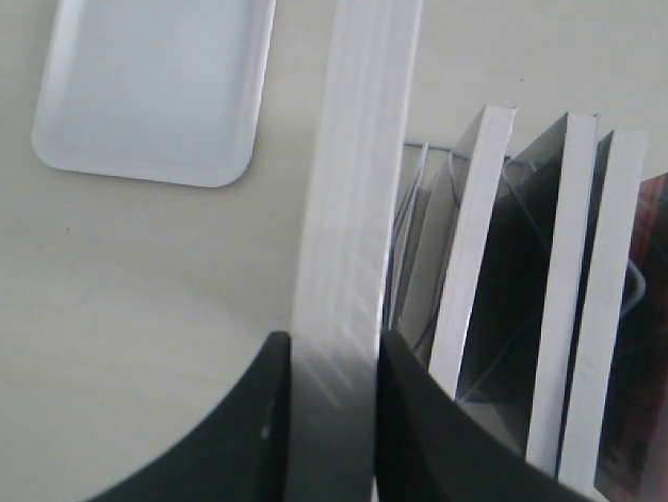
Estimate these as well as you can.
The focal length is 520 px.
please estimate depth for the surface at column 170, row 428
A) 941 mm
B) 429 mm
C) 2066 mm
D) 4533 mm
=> B) 429 mm
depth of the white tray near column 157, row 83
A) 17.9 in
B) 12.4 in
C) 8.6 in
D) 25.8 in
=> A) 17.9 in
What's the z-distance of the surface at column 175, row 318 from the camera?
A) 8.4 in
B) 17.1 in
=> B) 17.1 in
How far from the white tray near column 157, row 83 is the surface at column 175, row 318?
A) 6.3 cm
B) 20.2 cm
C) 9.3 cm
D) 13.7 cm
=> B) 20.2 cm
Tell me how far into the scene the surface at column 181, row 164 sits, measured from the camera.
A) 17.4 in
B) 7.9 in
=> A) 17.4 in
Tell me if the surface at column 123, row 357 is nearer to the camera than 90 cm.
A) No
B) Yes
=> B) Yes
